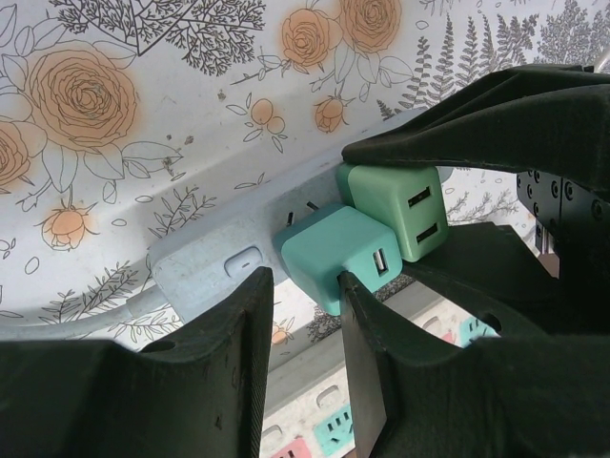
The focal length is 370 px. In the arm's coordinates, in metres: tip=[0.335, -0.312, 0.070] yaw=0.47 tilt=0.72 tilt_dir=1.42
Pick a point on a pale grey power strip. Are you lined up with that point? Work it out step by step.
Pale grey power strip: at (205, 268)
Going straight down, the gripper lands at: (302, 274)
Error right in the picture ≈ -0.032 m
Error up in the picture ≈ -0.005 m
Picture right, in the arm's axes = (cos(yaw), sin(yaw)) = (cos(0.47), sin(0.47)) = (0.892, 0.453)
Picture up, in the arm's axes = (-sin(yaw), cos(yaw)) = (-0.453, 0.892)
Move = error right * picture right + error up * picture up = -0.032 * (0.892, 0.453) + (-0.005) * (-0.453, 0.892) = (-0.026, -0.019) m
Target = tip + move = (0.335, -0.312) + (-0.026, -0.019) = (0.309, -0.331) m
Length of the move = sqrt((-0.026)^2 + (-0.019)^2) = 0.032 m
Lined up (within 0.02 m)? 0.032 >= 0.02, so no
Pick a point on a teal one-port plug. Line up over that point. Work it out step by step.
Teal one-port plug: at (334, 250)
Going straight down, the gripper lands at: (302, 274)
Error right in the picture ≈ 0.013 m
Error up in the picture ≈ 0.009 m
Picture right, in the arm's axes = (cos(yaw), sin(yaw)) = (cos(0.47), sin(0.47)) = (0.892, 0.453)
Picture up, in the arm's axes = (-sin(yaw), cos(yaw)) = (-0.453, 0.892)
Move = error right * picture right + error up * picture up = 0.013 * (0.892, 0.453) + 0.009 * (-0.453, 0.892) = (0.008, 0.014) m
Target = tip + move = (0.335, -0.312) + (0.008, 0.014) = (0.343, -0.298) m
Length of the move = sqrt(0.008^2 + 0.014^2) = 0.016 m
Already lined up (within 0.02 m)? 0.016 < 0.02, so yes
